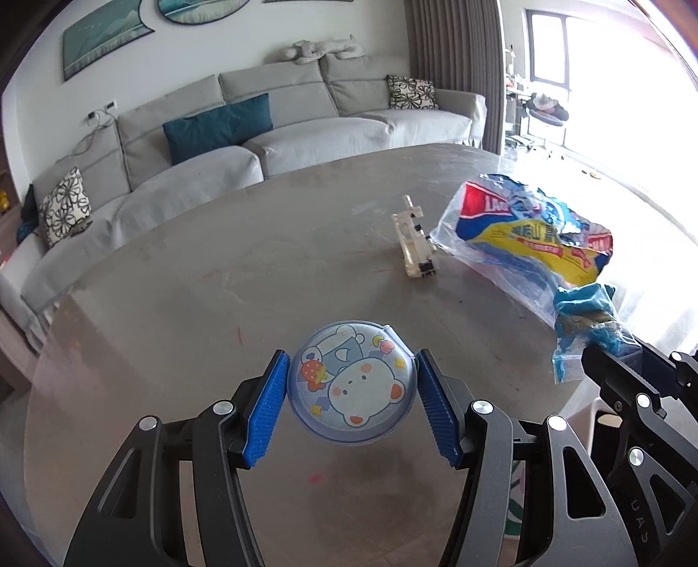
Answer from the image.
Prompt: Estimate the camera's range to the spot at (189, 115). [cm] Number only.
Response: 116.3

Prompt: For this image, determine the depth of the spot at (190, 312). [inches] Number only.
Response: 11.0

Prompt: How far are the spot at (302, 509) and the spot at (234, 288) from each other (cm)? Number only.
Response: 25.0

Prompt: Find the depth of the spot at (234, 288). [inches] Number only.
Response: 11.9

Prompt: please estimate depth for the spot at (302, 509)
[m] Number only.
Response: 0.133

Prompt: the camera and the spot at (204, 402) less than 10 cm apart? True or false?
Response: false

